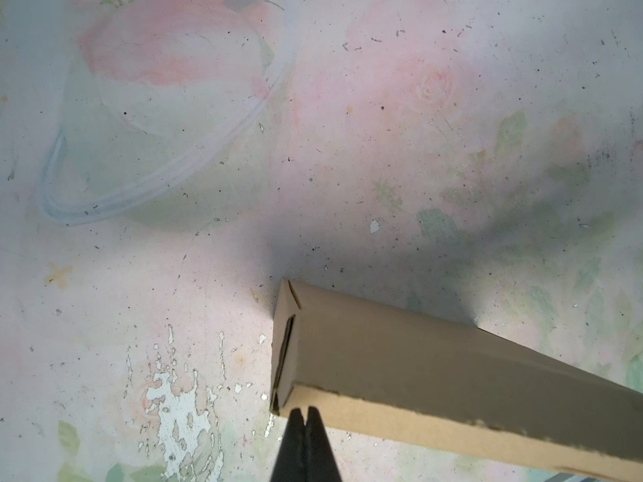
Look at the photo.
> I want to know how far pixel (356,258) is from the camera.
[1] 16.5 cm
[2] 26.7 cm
[2] 26.7 cm
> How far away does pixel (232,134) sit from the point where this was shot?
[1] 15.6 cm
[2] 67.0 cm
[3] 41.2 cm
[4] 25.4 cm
[4] 25.4 cm
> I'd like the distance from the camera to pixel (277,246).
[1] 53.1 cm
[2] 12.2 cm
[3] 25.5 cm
[3] 25.5 cm
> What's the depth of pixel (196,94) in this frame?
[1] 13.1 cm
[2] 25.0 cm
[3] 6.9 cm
[2] 25.0 cm
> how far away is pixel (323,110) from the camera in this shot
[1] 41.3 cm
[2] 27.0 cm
[2] 27.0 cm
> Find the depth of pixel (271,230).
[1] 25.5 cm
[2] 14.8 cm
[1] 25.5 cm
